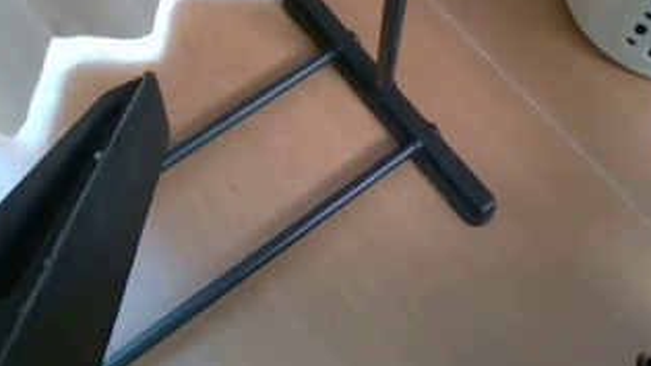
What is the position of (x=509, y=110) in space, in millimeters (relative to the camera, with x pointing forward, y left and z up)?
(843, -233, 93)

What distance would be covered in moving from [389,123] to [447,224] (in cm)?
14.2

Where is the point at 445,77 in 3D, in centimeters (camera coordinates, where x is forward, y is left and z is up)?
(86.2, -15.5, 13.7)

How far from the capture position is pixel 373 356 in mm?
745

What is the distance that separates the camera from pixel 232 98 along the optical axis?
86.1 cm

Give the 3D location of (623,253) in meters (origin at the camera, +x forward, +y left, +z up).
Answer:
(0.775, -0.346, -0.081)

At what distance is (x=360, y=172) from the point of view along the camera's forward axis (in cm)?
81.6

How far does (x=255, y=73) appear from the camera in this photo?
2.859 feet

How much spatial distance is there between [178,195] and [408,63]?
0.33m

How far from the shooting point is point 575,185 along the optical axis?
2.646 ft

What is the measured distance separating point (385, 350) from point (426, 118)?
0.28 metres

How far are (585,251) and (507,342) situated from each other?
0.14m

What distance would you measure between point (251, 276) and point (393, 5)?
0.34 meters

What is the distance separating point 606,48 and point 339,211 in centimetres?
40.4

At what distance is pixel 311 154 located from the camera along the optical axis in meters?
0.83

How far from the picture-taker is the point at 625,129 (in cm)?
83.0

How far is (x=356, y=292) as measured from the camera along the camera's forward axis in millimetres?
769

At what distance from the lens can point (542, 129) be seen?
0.83m
